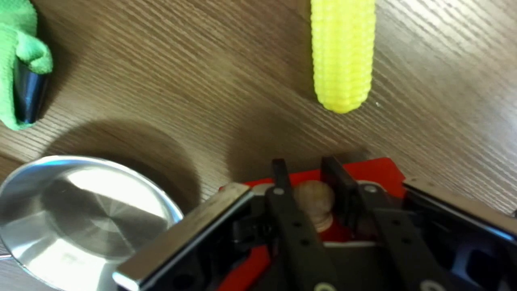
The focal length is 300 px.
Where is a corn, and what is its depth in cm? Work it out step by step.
Pixel: (341, 17)
Edges: (312, 56), (372, 56)
Apparent size = 372 - 312 = 60 px
Real size ≈ 3.0 cm
Depth = focal length · real size / apparent size = 300 · 3.0 / 60 = 15.0 cm
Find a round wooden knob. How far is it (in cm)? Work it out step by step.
Pixel: (313, 193)
Edges: (303, 182), (332, 220)
Apparent size = √((332 - 303)² + (220 - 182)²) = 48 px
Real size ≈ 2.4 cm
Depth = focal length · real size / apparent size = 300 · 2.4 / 48 = 15.0 cm
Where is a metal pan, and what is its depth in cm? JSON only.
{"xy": [85, 209], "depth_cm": 23.2}
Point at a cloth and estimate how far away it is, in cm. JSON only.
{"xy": [22, 47], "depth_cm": 15.8}
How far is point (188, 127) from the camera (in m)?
0.204
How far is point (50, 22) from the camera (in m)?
0.174
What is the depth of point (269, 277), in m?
0.084
